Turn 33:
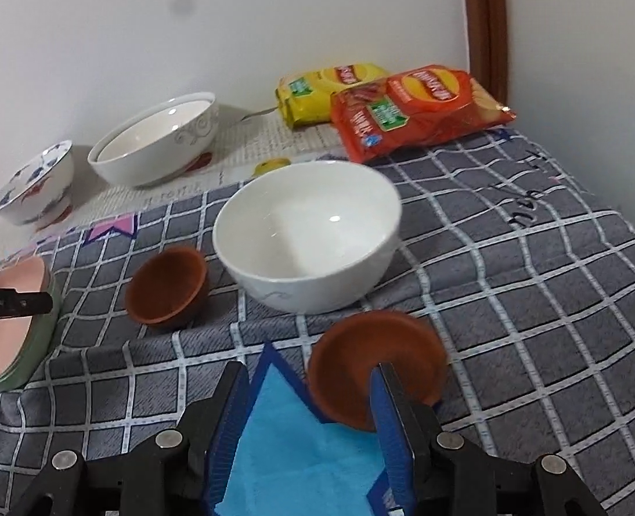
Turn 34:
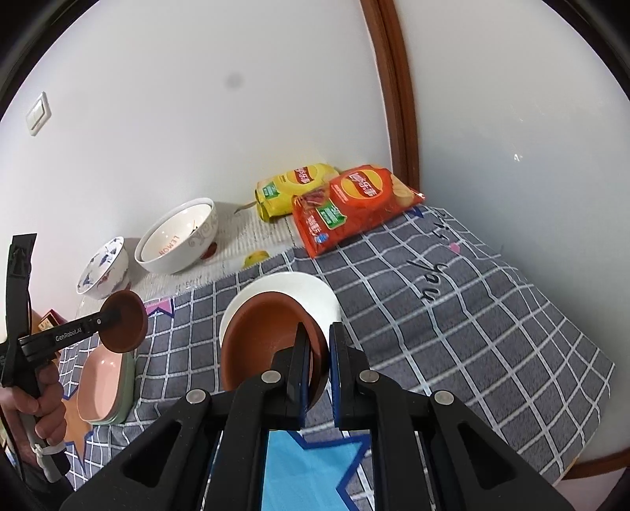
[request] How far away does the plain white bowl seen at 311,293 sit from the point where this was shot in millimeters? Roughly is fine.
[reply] 252
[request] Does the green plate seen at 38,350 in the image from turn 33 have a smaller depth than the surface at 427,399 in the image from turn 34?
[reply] No
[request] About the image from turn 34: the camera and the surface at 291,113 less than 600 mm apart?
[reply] Yes
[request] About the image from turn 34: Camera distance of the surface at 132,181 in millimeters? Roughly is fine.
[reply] 405
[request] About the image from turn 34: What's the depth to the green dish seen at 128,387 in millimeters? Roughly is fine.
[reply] 226
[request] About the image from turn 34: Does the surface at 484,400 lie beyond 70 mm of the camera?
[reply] Yes
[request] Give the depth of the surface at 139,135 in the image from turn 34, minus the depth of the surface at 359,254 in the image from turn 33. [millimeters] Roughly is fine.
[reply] 102
